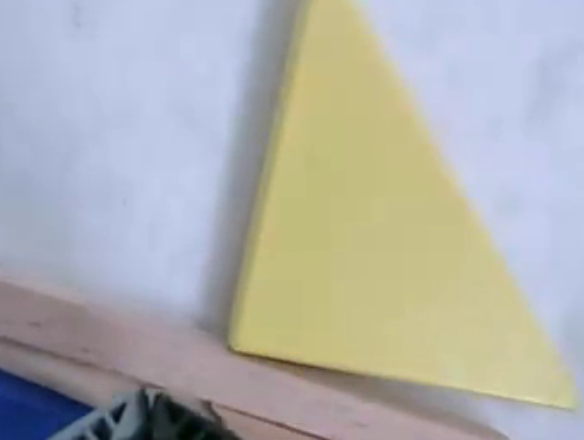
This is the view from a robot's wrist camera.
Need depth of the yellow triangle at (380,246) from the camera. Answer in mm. 136 millimetres
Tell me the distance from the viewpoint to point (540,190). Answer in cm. 14.3 centimetres
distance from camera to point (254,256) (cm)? 13.2 centimetres
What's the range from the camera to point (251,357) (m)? 0.135 metres
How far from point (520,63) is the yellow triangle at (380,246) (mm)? 37 millimetres
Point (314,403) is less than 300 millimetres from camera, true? yes
